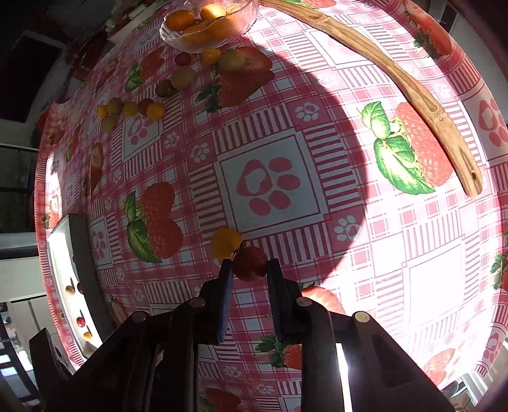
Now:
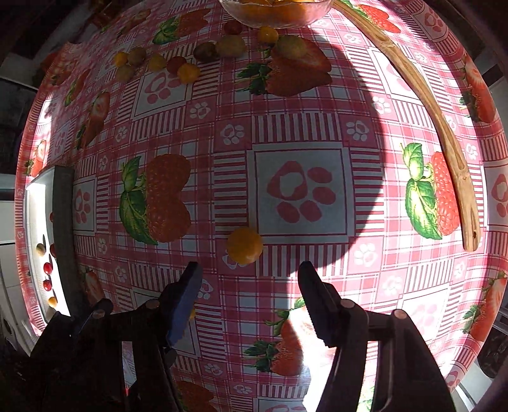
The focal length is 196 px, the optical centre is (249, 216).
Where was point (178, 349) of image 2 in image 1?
[198, 356]
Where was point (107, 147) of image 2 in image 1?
[109, 189]
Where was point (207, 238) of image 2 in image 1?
[198, 246]
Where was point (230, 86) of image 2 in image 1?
[190, 112]
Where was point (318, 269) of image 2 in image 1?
[301, 254]
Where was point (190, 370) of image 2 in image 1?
[213, 376]
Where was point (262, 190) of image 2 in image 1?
[232, 193]
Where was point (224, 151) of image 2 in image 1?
[196, 168]
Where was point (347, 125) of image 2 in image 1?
[296, 111]
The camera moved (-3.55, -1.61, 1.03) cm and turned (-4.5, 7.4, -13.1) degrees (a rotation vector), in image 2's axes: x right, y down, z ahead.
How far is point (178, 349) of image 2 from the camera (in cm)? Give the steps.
Same point in image 1: (198, 356)
Lens distortion: too large to triangulate
Depth ≈ 15.4 cm
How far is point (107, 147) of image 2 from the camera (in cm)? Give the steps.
Same point in image 1: (109, 189)
Lens distortion: too large to triangulate
Depth ≈ 16.8 cm
